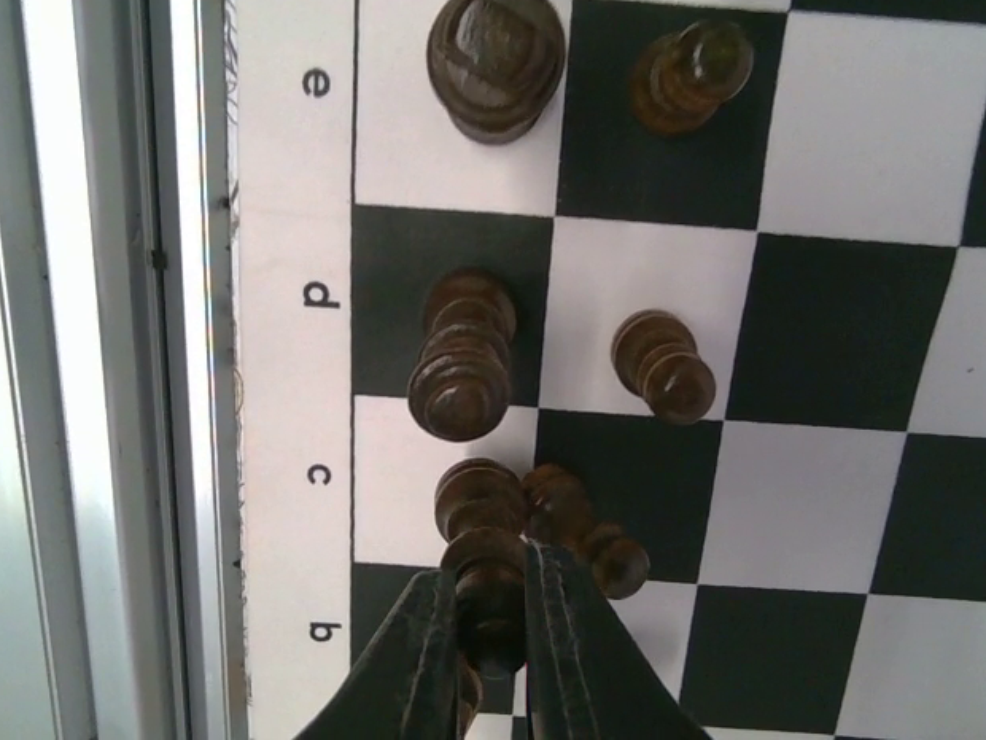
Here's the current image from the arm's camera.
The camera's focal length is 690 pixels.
I want to touch the board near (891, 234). How should I move, in my own frame? Use centimeters. Roughly is fine.

Right 7 centimeters, up 4 centimeters, forward 5 centimeters.

Distance from the end of the fingers to the dark brown pawn near (667, 374), please. Use centimeters. Roughly is fine.

4 centimeters.

